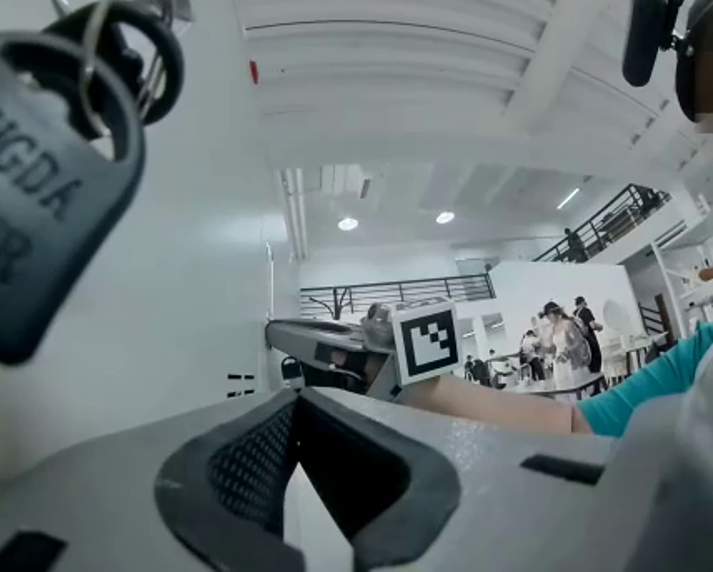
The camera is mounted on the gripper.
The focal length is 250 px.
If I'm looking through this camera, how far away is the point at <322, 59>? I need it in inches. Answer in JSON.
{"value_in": 39.6}
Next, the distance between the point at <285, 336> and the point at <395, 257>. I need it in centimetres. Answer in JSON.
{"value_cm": 706.1}
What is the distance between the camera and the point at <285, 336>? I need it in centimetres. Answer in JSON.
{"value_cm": 24.3}
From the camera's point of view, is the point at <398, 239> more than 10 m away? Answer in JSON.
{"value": false}
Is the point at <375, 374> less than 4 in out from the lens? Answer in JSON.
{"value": false}
